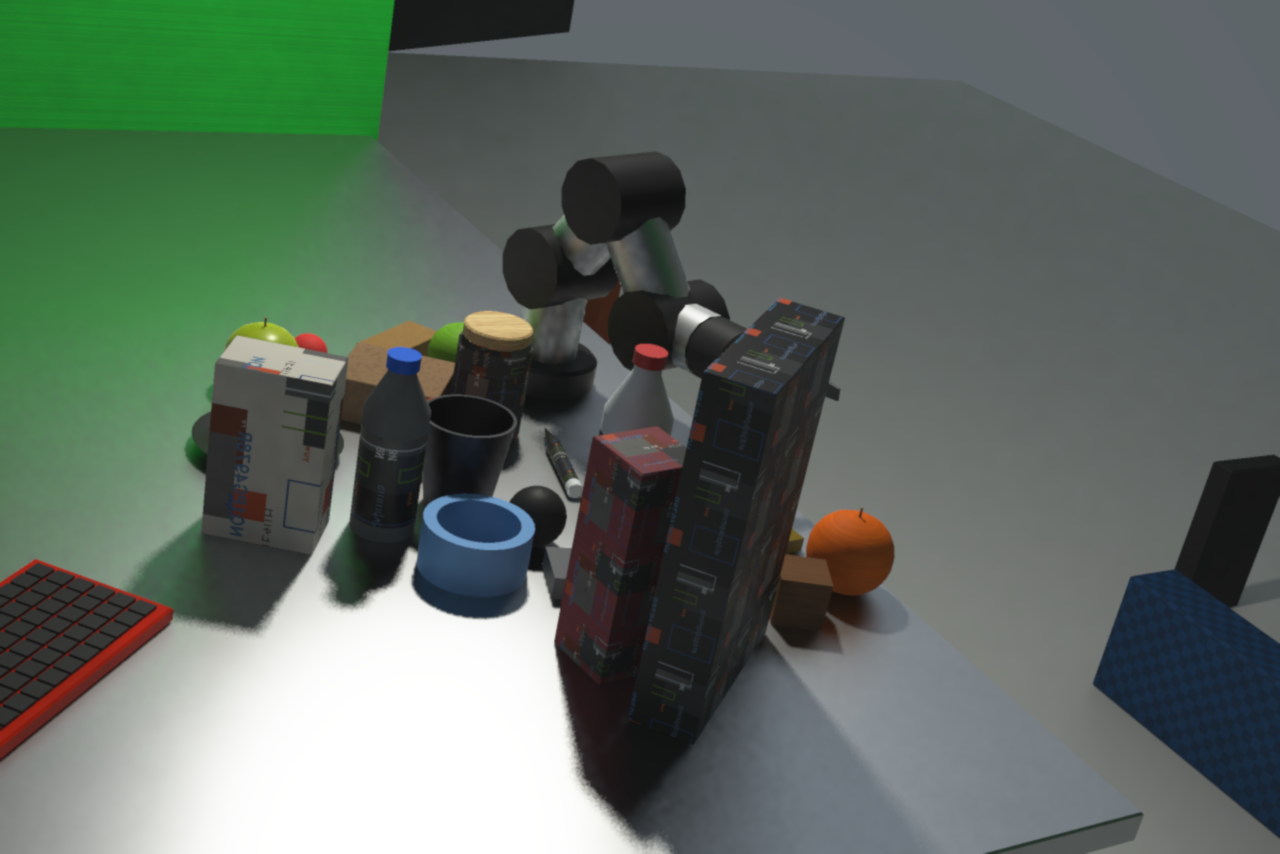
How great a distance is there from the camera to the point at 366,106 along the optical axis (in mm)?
2611

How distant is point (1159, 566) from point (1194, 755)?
2.462 feet

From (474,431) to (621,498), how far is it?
1.092 feet

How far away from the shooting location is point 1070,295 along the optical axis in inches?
201.70

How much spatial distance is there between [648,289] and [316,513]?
0.468 m

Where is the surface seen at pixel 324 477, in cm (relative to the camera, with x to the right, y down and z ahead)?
(-27.5, 4.4, 146.8)

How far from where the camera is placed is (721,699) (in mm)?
1388

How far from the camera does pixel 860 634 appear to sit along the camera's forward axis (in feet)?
5.029

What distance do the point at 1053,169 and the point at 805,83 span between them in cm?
115.5

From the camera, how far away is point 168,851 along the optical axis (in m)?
1.116

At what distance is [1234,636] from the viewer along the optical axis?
2.827 meters

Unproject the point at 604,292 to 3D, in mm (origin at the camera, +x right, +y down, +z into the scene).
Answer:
(-39, -149, 1872)

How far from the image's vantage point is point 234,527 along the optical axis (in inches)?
58.14

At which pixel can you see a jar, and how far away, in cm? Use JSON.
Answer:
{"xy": [494, 360], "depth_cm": 169.1}

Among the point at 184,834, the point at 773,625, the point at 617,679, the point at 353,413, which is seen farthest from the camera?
the point at 353,413

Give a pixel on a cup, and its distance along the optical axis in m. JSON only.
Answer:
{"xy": [465, 454], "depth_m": 1.543}

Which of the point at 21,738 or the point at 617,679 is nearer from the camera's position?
the point at 21,738

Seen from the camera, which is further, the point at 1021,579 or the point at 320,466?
the point at 1021,579

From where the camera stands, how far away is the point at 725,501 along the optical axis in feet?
4.089
